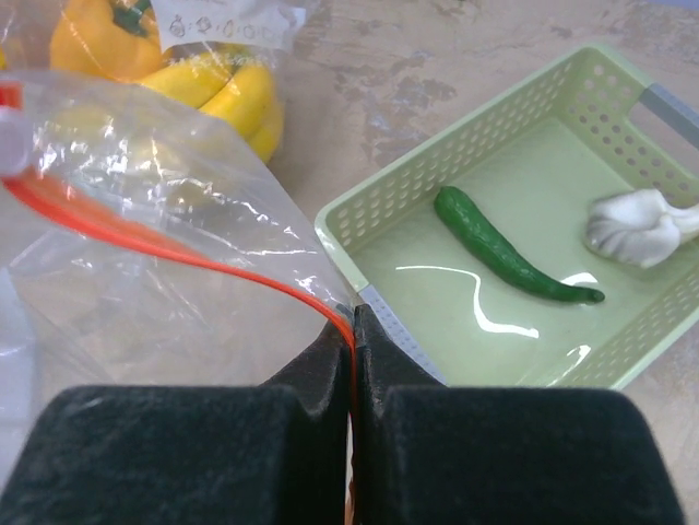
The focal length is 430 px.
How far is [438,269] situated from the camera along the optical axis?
369 mm

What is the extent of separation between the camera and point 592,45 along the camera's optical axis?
1.169 ft

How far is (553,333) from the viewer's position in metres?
0.35

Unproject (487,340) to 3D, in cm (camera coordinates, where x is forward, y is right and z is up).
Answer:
(34.8, 10.6, -5.9)

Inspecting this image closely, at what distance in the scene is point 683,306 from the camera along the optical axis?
0.29 m

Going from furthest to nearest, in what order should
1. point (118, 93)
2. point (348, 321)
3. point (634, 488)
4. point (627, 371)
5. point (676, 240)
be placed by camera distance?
point (676, 240) → point (118, 93) → point (627, 371) → point (348, 321) → point (634, 488)

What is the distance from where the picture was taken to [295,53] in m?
0.47

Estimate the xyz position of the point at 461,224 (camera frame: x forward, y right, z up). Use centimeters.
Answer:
(35.7, 8.7, 3.6)

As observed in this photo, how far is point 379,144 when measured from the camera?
0.42 m

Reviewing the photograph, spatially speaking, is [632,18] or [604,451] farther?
[632,18]

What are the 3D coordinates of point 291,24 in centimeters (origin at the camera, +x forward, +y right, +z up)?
(35.5, -5.5, 20.3)

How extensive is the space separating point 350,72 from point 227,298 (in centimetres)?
27.0

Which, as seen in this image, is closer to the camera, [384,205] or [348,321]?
[348,321]

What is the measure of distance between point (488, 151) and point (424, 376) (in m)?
0.36

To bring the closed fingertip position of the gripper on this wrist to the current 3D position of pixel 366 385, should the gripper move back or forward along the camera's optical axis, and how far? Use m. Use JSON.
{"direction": "back", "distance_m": 0.069}

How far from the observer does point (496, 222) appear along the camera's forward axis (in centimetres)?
38.4

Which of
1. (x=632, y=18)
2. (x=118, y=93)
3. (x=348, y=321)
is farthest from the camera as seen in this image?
(x=632, y=18)

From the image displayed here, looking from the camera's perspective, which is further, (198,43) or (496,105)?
(496,105)

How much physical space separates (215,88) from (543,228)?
0.30m

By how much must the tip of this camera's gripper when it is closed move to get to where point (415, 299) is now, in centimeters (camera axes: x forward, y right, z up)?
(21.2, 5.0, -1.0)

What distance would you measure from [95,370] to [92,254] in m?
0.10

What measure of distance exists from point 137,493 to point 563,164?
0.45 meters

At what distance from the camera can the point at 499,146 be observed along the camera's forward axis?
40.4cm

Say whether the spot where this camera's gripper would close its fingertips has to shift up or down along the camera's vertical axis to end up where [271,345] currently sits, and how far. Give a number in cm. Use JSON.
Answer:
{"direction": "down", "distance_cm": 4.7}

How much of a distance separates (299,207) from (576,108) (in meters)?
0.28

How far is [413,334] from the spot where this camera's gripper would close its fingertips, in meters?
0.21

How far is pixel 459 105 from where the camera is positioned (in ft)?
1.43
